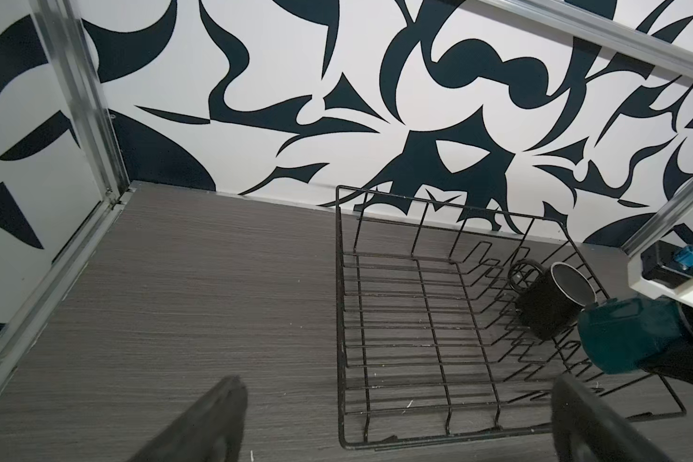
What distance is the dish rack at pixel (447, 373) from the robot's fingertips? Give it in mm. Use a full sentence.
The dish rack at pixel (447, 373) is located 410 mm from the end effector's fingertips.

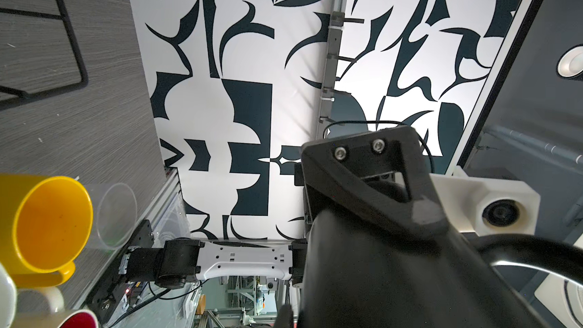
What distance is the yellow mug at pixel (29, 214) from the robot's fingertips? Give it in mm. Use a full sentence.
The yellow mug at pixel (29, 214) is located 307 mm from the end effector's fingertips.

